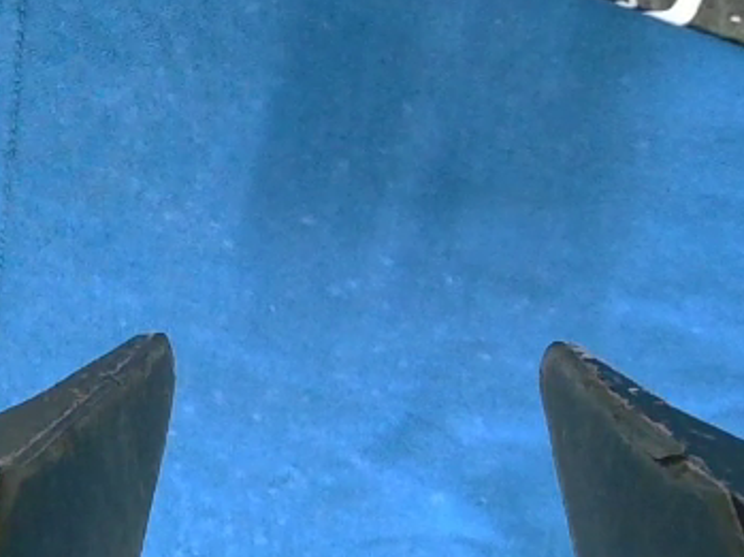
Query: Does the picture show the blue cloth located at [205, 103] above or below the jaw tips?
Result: above
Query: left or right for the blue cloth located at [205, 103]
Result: left
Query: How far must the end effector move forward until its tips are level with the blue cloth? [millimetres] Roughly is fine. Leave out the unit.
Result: 52
